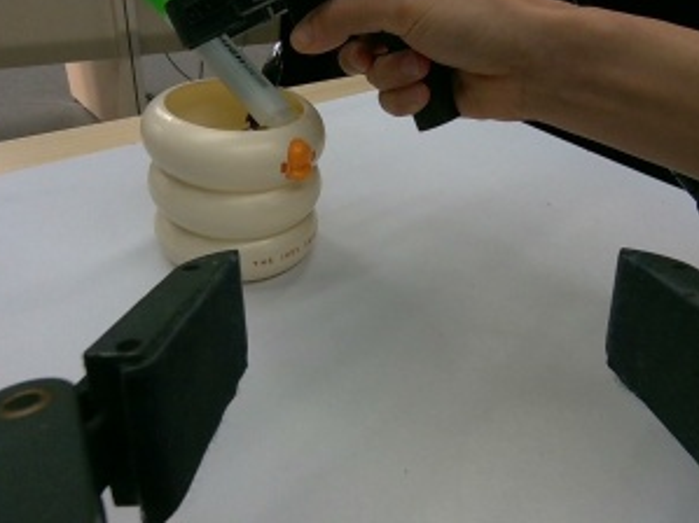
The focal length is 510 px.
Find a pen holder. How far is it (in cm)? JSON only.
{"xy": [234, 180], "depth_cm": 26.6}
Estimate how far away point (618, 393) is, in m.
0.287
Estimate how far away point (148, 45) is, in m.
1.598
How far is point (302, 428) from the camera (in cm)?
23.9
